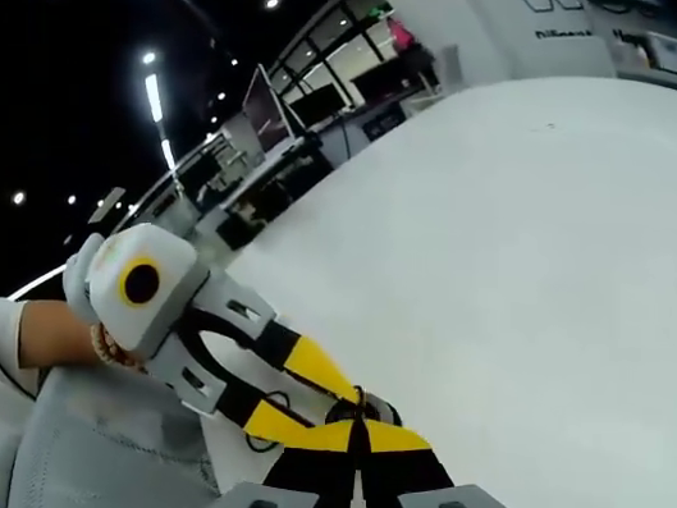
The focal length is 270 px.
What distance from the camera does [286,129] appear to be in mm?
618

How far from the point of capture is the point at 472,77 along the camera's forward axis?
145.2 centimetres

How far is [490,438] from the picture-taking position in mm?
89

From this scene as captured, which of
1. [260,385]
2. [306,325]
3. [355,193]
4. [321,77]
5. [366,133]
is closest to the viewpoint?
[260,385]

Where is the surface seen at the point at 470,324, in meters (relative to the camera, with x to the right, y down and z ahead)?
(0.079, 0.041, 0.145)

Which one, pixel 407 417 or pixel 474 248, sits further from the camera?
pixel 474 248

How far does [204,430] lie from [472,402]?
0.774 feet

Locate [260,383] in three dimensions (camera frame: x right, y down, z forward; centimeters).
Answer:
(-6.8, 10.8, 20.5)

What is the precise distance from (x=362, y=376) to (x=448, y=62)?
209.2 centimetres

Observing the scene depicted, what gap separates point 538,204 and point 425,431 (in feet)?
0.661

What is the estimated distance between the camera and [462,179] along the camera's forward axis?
278 millimetres

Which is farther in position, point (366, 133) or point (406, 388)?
point (366, 133)

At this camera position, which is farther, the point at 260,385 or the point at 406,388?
the point at 260,385

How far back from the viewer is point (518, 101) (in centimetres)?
41.5

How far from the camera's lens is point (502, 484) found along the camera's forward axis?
6.8 centimetres

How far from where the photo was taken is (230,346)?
10.92 inches

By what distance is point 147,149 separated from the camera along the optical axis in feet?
11.918

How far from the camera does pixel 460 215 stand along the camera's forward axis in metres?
0.231

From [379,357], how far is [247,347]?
0.083m

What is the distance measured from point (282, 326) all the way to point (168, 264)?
7.6cm

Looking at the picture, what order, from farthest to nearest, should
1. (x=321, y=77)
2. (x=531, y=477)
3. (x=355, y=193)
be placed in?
(x=321, y=77)
(x=355, y=193)
(x=531, y=477)

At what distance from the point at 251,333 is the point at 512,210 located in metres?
0.223

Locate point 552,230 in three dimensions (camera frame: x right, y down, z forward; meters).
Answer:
(0.159, -0.023, 0.157)
